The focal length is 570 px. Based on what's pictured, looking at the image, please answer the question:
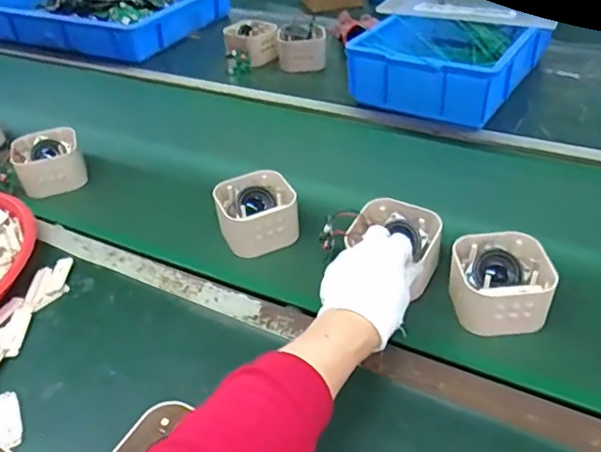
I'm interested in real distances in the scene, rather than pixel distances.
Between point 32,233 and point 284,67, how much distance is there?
1.952 ft

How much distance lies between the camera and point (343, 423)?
49.1 cm

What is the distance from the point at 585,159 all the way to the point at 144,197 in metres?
0.642

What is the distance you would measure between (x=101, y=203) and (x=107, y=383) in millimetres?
375

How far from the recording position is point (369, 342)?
456mm

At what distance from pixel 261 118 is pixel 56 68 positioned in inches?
20.24

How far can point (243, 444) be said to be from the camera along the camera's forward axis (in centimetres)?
31.7

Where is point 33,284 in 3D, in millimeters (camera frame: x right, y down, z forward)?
(-303, 67, 645)

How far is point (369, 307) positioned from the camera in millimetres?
486

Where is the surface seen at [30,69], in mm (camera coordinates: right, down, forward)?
(-577, -334, 1216)

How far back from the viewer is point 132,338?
22.75 inches

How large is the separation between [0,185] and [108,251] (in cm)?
23.4

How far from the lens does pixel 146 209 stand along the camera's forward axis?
2.859ft

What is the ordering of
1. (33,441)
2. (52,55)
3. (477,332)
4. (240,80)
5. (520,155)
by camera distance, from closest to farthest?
(33,441), (477,332), (520,155), (240,80), (52,55)

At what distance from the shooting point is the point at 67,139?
842 mm

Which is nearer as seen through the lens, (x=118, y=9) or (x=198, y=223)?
(x=198, y=223)

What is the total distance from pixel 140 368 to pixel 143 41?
81.1 cm

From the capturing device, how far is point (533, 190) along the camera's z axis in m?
0.832

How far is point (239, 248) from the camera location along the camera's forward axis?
0.672m

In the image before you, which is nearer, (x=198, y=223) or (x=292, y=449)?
(x=292, y=449)

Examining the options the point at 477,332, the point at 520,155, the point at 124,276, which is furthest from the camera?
the point at 520,155

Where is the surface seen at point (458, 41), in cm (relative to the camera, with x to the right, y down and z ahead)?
(30.2, -35.3, 108.7)

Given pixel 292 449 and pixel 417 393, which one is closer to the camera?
pixel 292 449
